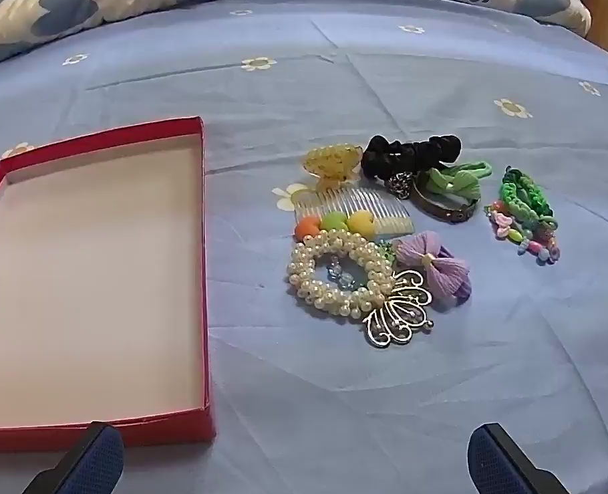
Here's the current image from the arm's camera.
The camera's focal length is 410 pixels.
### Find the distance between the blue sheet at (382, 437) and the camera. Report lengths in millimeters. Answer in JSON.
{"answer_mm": 172}

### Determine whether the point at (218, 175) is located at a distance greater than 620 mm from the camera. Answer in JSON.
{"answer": false}

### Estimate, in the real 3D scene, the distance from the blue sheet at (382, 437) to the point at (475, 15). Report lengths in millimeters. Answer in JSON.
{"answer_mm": 1041}

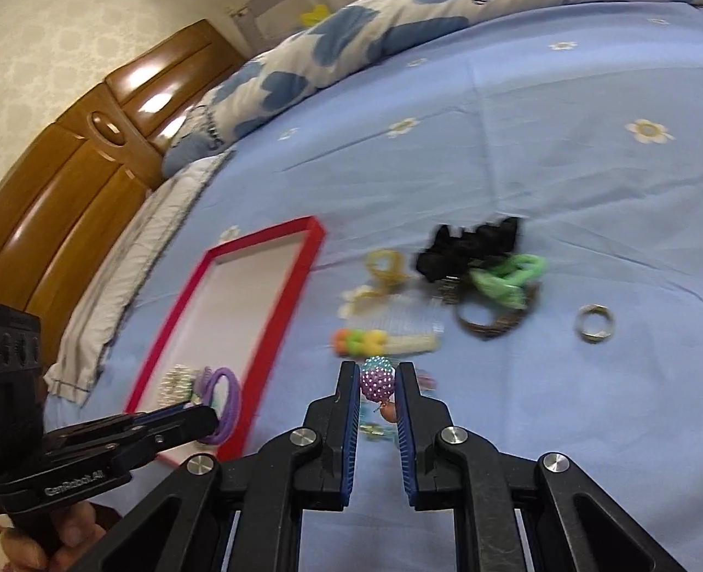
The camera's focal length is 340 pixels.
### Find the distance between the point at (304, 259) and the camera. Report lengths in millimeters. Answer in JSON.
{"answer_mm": 345}

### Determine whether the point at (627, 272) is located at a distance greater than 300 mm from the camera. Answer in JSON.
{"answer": false}

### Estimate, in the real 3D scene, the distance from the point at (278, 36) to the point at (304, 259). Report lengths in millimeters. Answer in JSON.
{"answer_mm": 1718}

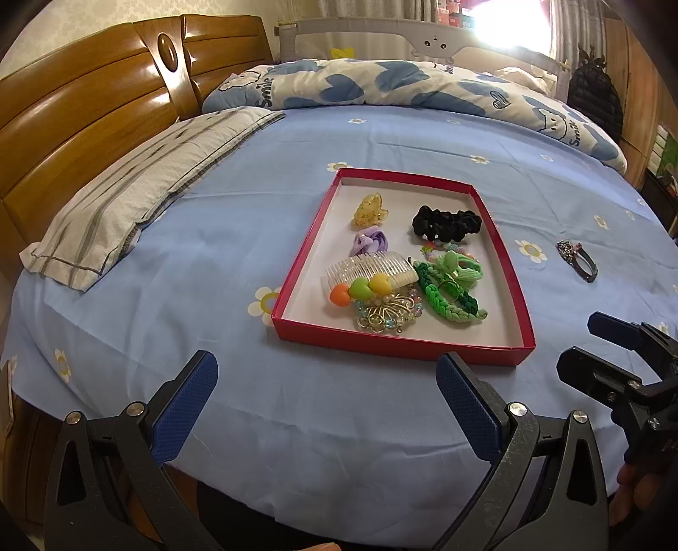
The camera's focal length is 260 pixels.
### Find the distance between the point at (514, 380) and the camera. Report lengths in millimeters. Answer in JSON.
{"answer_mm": 164}

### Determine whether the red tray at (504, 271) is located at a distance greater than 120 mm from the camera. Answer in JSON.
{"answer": true}

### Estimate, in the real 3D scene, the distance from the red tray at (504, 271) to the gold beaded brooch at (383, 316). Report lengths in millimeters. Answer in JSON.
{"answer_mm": 148}

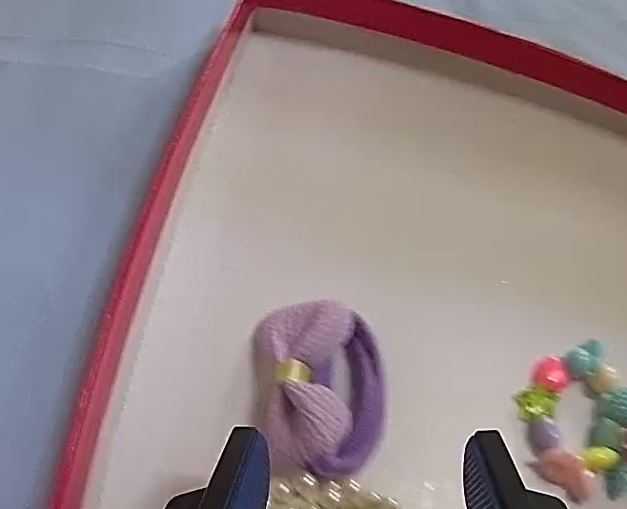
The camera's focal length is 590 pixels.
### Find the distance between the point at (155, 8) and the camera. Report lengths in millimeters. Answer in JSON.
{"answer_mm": 243}

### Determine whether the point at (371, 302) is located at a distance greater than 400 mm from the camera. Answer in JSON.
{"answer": false}

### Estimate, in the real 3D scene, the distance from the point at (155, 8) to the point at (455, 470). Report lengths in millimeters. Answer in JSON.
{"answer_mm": 223}

